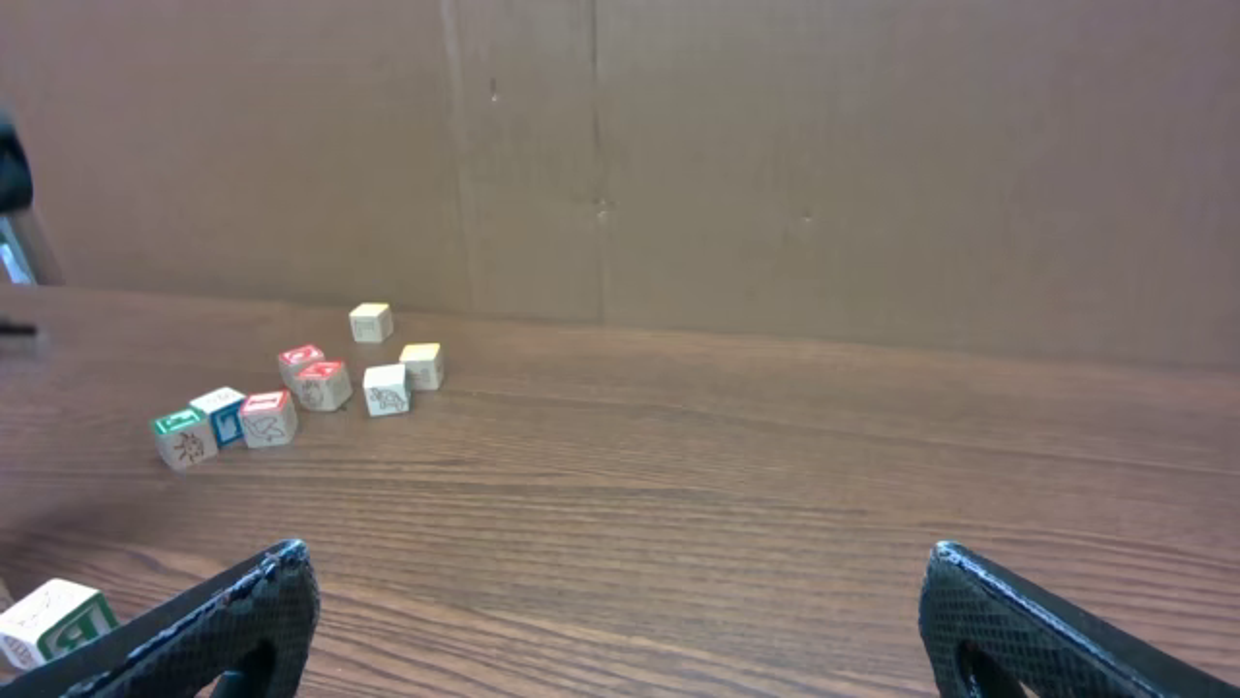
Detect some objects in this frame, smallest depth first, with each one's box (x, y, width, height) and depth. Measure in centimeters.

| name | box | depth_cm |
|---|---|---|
| white block | [0, 580, 118, 89] | 28.4 |
| white block | [149, 407, 70, 64] | 43.8 |
| white block | [240, 390, 58, 58] | 45.5 |
| white block | [190, 388, 56, 60] | 45.8 |
| white block | [364, 365, 47, 52] | 48.7 |
| white block | [296, 361, 57, 50] | 49.8 |
| white block | [277, 345, 49, 45] | 52.2 |
| white block | [399, 343, 45, 47] | 52.2 |
| white block | [349, 302, 44, 41] | 61.1 |

